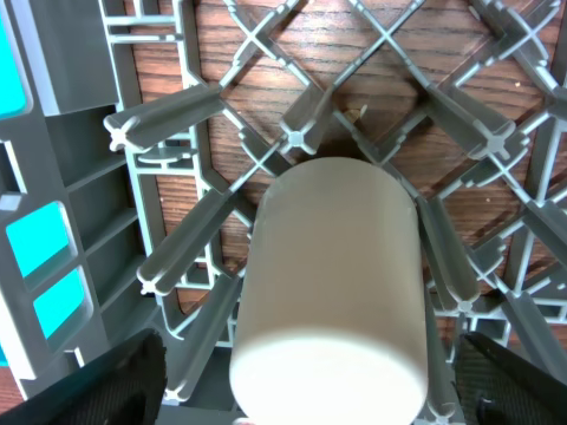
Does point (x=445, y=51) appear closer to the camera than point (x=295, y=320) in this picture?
no
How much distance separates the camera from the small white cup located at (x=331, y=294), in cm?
10.6
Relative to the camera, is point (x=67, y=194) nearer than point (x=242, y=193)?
yes
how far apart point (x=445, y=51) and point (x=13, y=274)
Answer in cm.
19.4
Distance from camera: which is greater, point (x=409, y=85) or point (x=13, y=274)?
point (x=409, y=85)
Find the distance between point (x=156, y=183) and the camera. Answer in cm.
21.9
